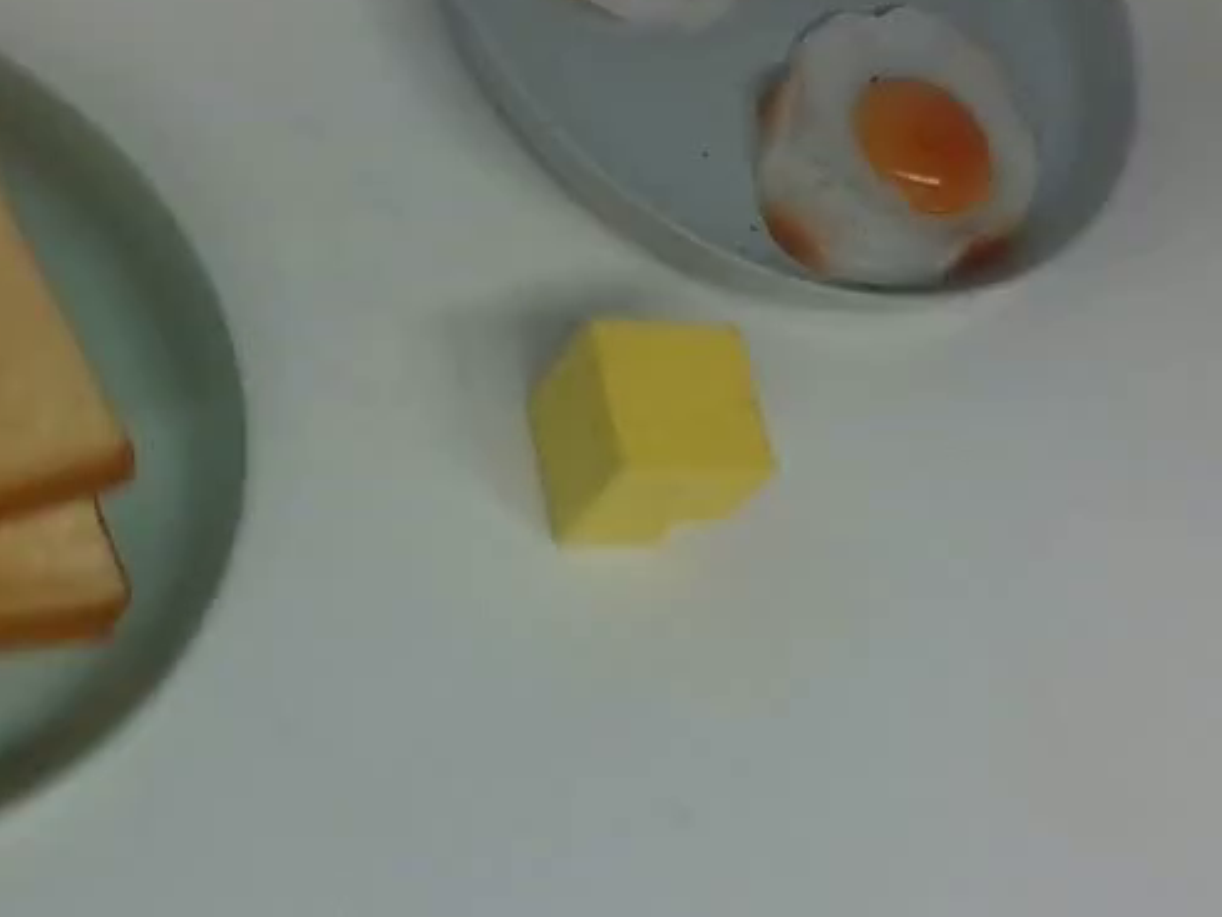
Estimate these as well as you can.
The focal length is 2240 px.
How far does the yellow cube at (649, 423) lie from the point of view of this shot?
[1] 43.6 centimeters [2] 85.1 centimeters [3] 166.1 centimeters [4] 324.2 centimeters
1

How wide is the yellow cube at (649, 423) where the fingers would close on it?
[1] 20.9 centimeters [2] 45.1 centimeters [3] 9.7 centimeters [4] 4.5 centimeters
4

